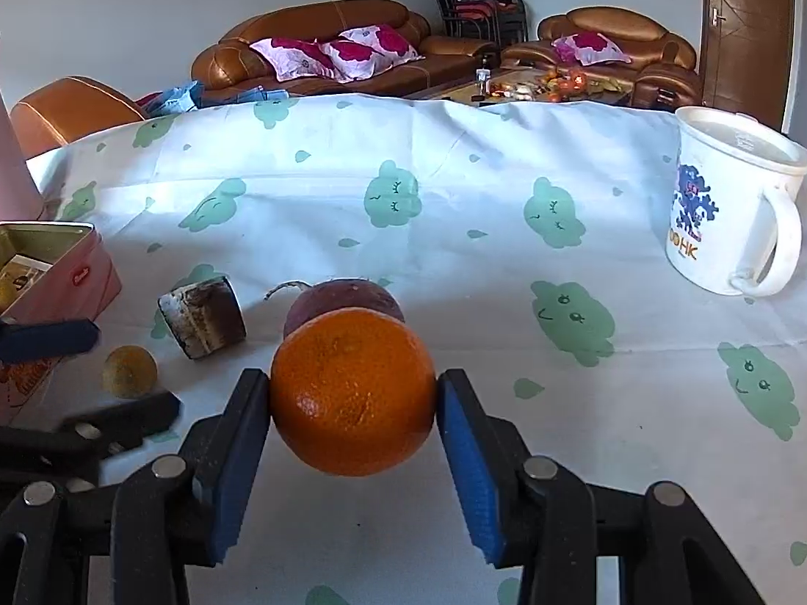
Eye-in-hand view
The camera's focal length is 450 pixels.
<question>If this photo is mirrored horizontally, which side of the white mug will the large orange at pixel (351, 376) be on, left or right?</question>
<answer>right</answer>
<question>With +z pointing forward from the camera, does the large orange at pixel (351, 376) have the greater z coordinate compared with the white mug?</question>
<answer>no</answer>
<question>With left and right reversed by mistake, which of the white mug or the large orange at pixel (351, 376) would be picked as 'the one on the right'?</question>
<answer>the large orange</answer>
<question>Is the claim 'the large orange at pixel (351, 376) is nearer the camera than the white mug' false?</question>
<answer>no</answer>
